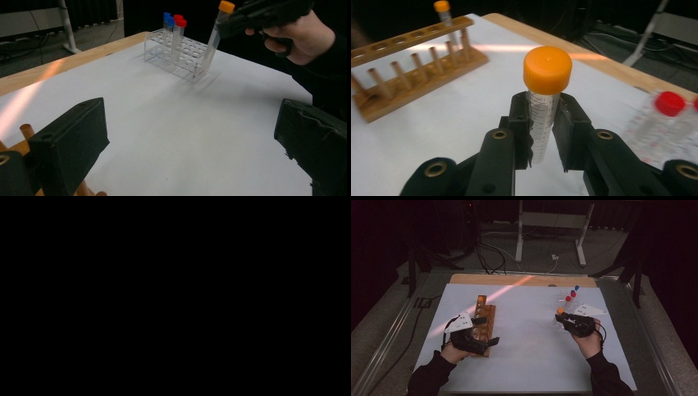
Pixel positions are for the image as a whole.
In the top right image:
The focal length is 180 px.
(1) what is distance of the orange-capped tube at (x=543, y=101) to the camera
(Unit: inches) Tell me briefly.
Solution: Its depth is about 2.9 inches.
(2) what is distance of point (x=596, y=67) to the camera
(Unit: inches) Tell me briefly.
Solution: Its depth is about 16.8 inches.
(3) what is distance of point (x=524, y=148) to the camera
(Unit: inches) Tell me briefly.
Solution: Its depth is about 3.0 inches.
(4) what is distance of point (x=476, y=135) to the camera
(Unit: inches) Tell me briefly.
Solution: Its depth is about 10.5 inches.
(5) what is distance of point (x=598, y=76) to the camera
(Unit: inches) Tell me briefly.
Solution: Its depth is about 14.6 inches.
